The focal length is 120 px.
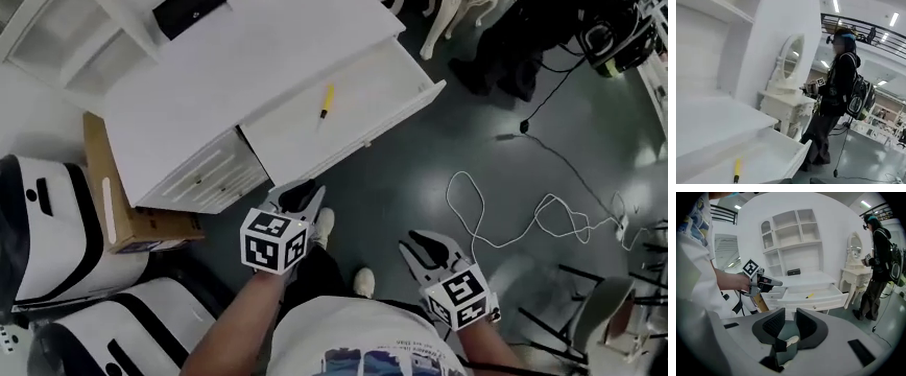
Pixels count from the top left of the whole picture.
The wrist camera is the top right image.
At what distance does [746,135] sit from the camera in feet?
1.830

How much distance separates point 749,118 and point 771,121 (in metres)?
0.112

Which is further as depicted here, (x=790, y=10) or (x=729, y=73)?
(x=790, y=10)

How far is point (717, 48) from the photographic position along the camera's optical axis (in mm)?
806

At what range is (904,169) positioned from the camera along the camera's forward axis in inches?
67.88

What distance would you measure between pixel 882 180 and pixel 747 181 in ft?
7.132

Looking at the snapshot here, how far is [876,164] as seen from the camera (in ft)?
5.851

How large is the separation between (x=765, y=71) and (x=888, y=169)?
9.280 ft

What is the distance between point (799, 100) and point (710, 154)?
1.187m

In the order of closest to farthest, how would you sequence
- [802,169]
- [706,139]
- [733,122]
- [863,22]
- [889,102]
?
[706,139] → [733,122] → [802,169] → [863,22] → [889,102]

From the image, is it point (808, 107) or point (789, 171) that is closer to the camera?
point (789, 171)

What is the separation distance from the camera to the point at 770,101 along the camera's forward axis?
1.300m

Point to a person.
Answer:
[839, 94]

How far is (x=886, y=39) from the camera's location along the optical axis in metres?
3.374

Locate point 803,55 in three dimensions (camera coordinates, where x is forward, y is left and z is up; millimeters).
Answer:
(2006, -190, 592)

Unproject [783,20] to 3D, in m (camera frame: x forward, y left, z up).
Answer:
(1.305, 0.090, 0.789)

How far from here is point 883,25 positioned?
14.357ft

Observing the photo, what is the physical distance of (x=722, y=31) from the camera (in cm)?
79.2
